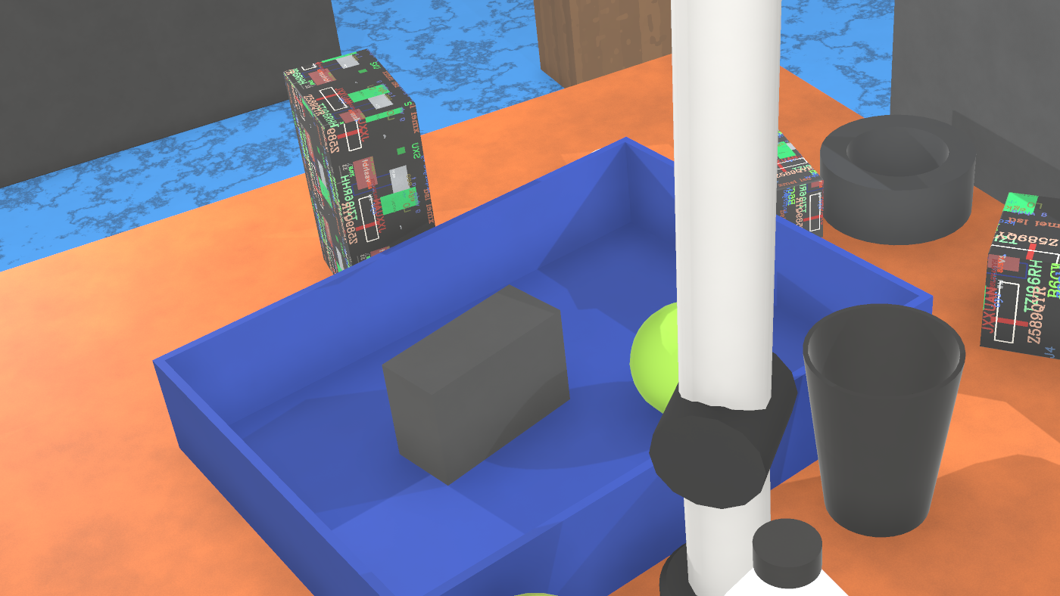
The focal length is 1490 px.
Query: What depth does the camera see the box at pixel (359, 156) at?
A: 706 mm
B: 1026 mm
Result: B
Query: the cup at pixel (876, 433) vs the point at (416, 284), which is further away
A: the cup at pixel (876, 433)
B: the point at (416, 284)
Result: B
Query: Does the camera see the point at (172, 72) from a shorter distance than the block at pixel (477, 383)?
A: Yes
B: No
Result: B
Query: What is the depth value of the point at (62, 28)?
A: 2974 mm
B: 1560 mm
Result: A
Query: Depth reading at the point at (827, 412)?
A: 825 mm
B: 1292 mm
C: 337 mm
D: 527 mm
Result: A
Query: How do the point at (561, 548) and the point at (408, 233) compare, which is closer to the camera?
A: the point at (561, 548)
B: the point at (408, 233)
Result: A
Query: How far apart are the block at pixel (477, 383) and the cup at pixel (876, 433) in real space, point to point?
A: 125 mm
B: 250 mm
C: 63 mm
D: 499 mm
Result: B
